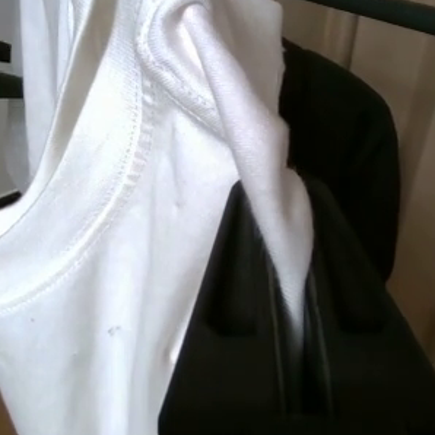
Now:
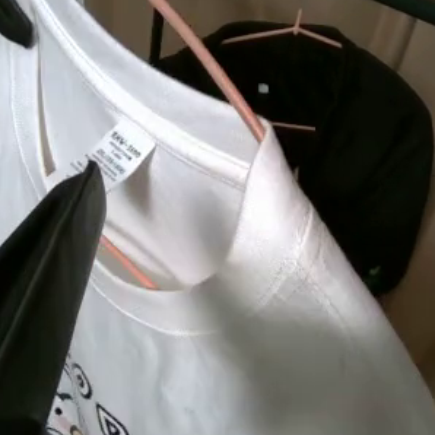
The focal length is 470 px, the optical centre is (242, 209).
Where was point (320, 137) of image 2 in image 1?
hidden
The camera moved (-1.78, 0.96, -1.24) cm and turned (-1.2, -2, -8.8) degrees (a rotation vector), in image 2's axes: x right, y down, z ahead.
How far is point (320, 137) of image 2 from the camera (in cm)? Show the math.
Same point in image 1: hidden, so can't triangulate
Estimated depth ≈ 69.9 cm
